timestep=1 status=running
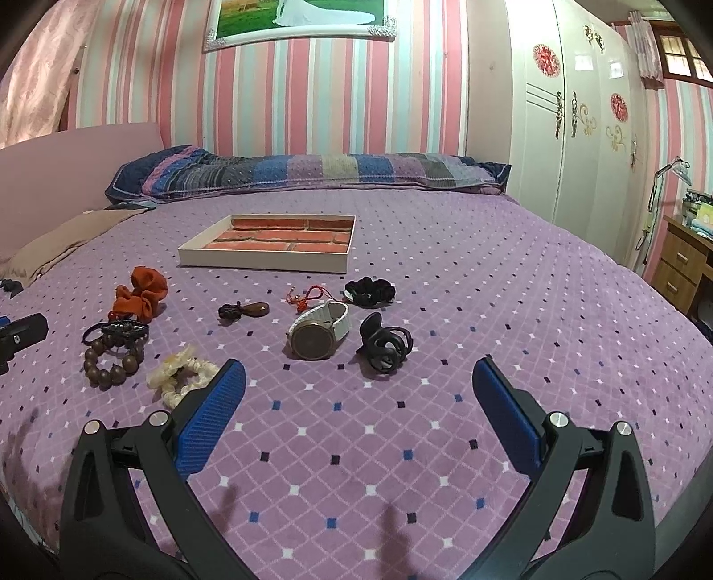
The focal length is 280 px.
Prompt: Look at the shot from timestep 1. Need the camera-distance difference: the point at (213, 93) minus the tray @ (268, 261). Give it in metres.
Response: 0.960 m

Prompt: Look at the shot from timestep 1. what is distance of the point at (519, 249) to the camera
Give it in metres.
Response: 0.576 m

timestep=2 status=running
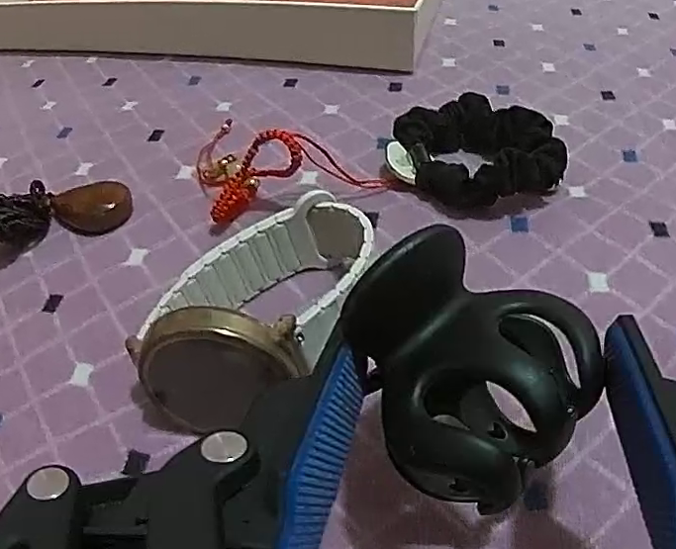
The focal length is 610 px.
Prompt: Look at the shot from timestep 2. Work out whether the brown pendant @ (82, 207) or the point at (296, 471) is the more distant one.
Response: The brown pendant @ (82, 207)

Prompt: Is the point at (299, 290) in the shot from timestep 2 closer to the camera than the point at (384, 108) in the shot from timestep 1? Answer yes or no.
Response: Yes

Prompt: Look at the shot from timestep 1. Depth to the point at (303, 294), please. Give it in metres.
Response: 0.387 m

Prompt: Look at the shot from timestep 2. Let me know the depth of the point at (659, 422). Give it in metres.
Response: 0.076 m

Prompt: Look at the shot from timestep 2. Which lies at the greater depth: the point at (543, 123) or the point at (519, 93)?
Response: The point at (519, 93)

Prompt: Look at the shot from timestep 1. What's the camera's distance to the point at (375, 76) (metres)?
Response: 1.453 m

